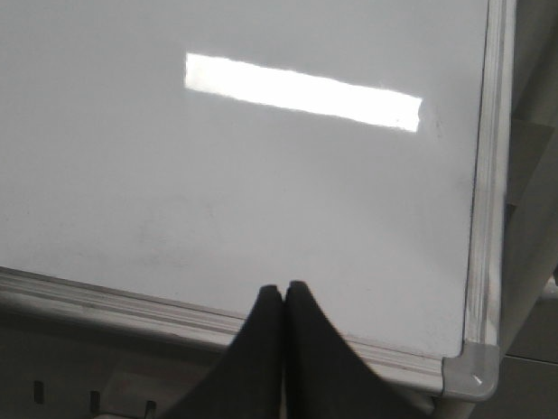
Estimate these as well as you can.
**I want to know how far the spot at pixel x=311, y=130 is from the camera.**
Somewhere near 27.0 centimetres.

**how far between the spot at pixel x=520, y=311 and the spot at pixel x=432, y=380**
I get 6.5 centimetres.

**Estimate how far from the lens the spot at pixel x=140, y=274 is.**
24.1 centimetres from the camera.

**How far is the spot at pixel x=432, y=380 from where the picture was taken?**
Somewhere near 23.1 centimetres.

